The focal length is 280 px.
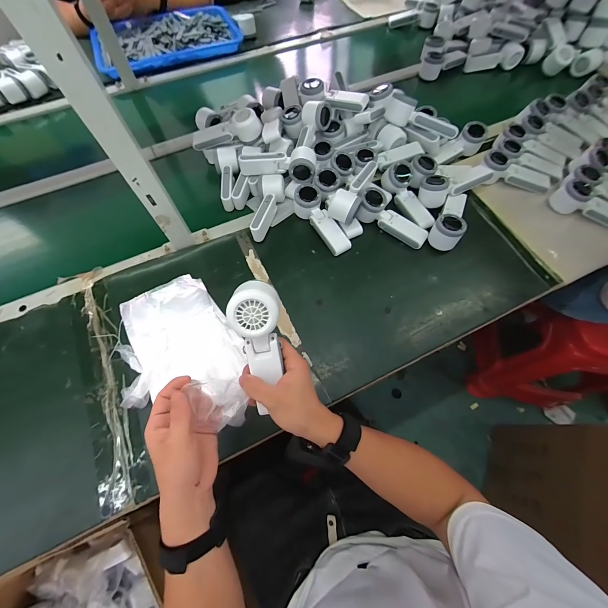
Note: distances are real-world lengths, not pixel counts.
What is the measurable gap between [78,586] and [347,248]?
92.0 centimetres

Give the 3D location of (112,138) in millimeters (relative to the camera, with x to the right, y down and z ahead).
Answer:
(-253, -219, 368)

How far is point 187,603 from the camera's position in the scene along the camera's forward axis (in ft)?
0.95

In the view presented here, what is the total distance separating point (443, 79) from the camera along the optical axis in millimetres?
886

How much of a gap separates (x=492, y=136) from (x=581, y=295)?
0.45 meters

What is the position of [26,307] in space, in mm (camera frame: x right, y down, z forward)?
(-542, 7, 542)

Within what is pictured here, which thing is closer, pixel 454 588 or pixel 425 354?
pixel 454 588

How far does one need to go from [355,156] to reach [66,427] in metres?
0.76

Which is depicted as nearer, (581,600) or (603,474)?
(581,600)

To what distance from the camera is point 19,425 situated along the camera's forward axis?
0.45 meters

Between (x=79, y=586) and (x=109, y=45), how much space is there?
136.1cm

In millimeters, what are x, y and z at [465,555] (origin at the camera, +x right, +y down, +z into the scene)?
(159, 247, 272)

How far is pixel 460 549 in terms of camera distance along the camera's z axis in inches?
11.16

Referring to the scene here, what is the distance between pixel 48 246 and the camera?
1930 millimetres

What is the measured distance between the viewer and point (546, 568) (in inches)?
9.32

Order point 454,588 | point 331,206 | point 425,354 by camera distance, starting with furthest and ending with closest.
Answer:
1. point 331,206
2. point 425,354
3. point 454,588

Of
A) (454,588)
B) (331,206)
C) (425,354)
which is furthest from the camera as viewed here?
(331,206)

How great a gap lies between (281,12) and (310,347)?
1.35 meters

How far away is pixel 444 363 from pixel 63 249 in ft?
8.27

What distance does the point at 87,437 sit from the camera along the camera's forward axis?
44.1cm

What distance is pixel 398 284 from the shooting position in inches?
21.94

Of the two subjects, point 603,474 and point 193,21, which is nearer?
point 603,474

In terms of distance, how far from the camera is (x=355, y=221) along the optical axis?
59.0 cm
